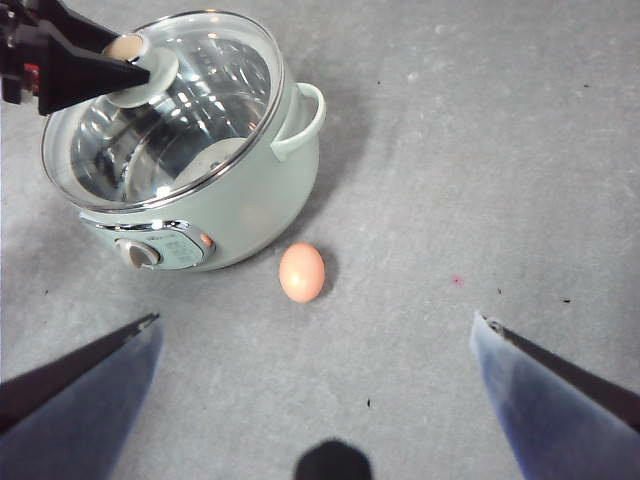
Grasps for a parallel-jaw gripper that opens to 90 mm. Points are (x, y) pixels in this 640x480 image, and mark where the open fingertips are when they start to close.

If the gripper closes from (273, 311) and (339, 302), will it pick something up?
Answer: No

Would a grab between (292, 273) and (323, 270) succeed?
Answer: No

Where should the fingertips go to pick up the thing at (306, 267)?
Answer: [[276, 280], [338, 275]]

